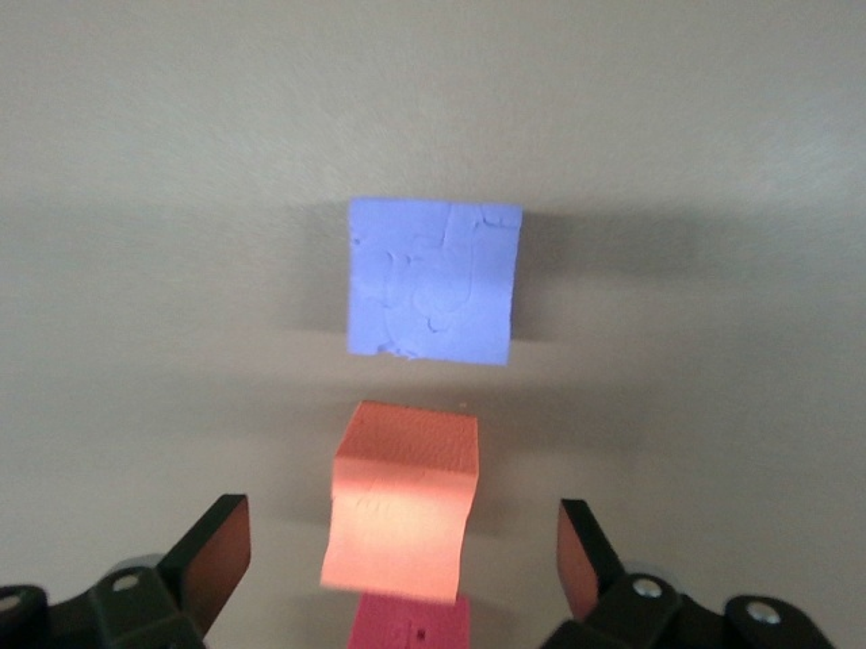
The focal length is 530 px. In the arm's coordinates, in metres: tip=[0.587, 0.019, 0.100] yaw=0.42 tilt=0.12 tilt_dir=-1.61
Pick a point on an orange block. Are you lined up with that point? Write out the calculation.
Orange block: pixel (406, 503)
Going straight down, the gripper lands at: (421, 443)
Gap right in the picture ≈ -0.005 m
Gap up in the picture ≈ -0.020 m
Picture right, in the arm's axes = (cos(yaw), sin(yaw)) = (cos(0.42), sin(0.42)) = (0.913, 0.408)
Picture up, in the arm's axes = (-sin(yaw), cos(yaw)) = (-0.408, 0.913)
Move = gap right × picture right + gap up × picture up = -0.005 × (0.913, 0.408) + (-0.020) × (-0.408, 0.913) = (0.004, -0.020) m
Goal = tip + move = (0.587, 0.019) + (0.004, -0.020) = (0.591, -0.001) m
Distance to move = √(0.004² + (-0.020)²) = 0.02040 m
Lined up (within 0.02 m)? 0.02040 ≥ 0.02, so no
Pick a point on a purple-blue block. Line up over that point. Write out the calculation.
Purple-blue block: pixel (433, 280)
Going straight down, the gripper lands at: (421, 443)
Gap right in the picture ≈ 0.008 m
Gap up in the picture ≈ 0.073 m
Picture right, in the arm's axes = (cos(yaw), sin(yaw)) = (cos(0.42), sin(0.42)) = (0.913, 0.408)
Picture up, in the arm's axes = (-sin(yaw), cos(yaw)) = (-0.408, 0.913)
Move = gap right × picture right + gap up × picture up = 0.008 × (0.913, 0.408) + 0.073 × (-0.408, 0.913) = (-0.022, 0.070) m
Goal = tip + move = (0.587, 0.019) + (-0.022, 0.070) = (0.565, 0.089) m
Distance to move = √((-0.022)² + 0.070²) = 0.073 m
Already lined up (within 0.02 m)? 0.073 ≥ 0.02, so no
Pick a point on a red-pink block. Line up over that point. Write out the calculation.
Red-pink block: pixel (407, 625)
Going straight down, the gripper lands at: (421, 443)
Gap right in the picture ≈ -0.011 m
Gap up in the picture ≈ -0.110 m
Picture right, in the arm's axes = (cos(yaw), sin(yaw)) = (cos(0.42), sin(0.42)) = (0.913, 0.408)
Picture up, in the arm's axes = (-sin(yaw), cos(yaw)) = (-0.408, 0.913)
Move = gap right × picture right + gap up × picture up = -0.011 × (0.913, 0.408) + (-0.110) × (-0.408, 0.913) = (0.035, -0.105) m
Goal = tip + move = (0.587, 0.019) + (0.035, -0.105) = (0.622, -0.086) m
Distance to move = √(0.035² + (-0.105)²) = 0.111 m
Already lined up (within 0.02 m)? 0.111 ≥ 0.02, so no
